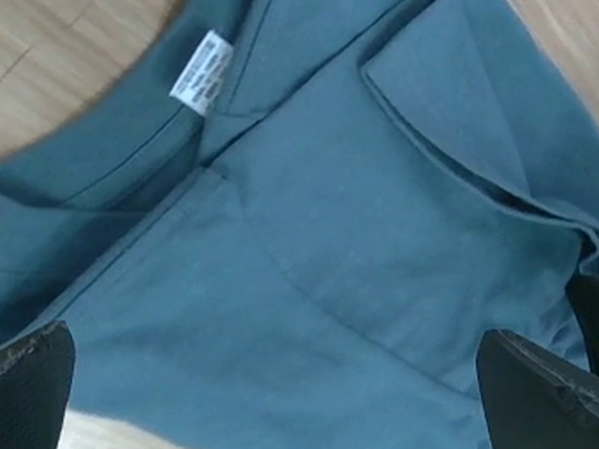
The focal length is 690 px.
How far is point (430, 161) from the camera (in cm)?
30.3
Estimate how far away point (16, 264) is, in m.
0.226
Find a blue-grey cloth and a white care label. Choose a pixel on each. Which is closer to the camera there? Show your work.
Blue-grey cloth: pixel (281, 272), depth ≈ 27.4 cm
White care label: pixel (201, 78), depth ≈ 24.2 cm
Compare the depths: 24.2 < 27.4
Closer to the camera: white care label
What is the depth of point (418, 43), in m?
0.279
